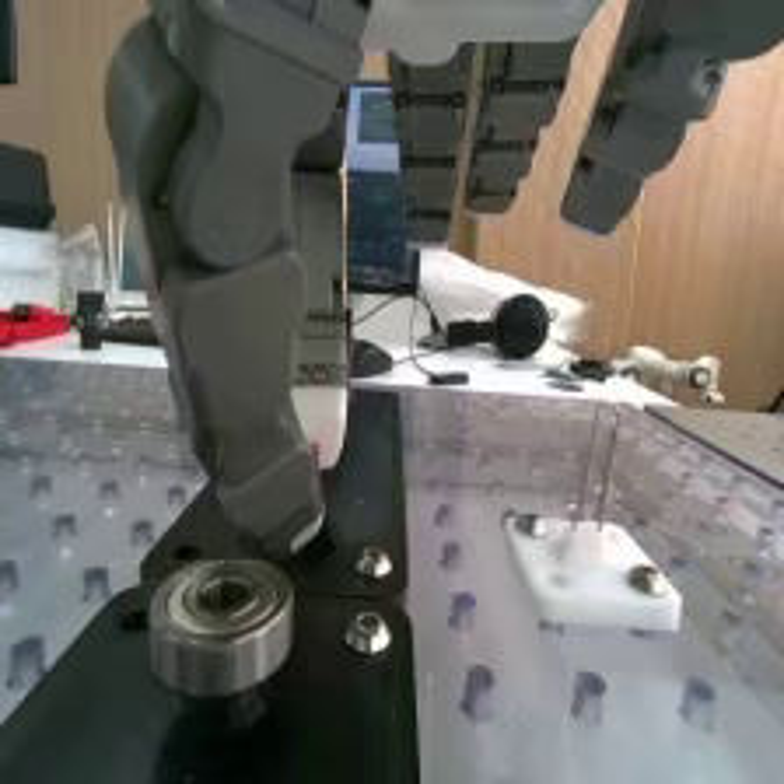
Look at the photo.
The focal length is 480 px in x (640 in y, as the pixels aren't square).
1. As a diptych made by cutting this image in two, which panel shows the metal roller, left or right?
Left
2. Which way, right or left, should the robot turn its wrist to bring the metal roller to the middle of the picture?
Left
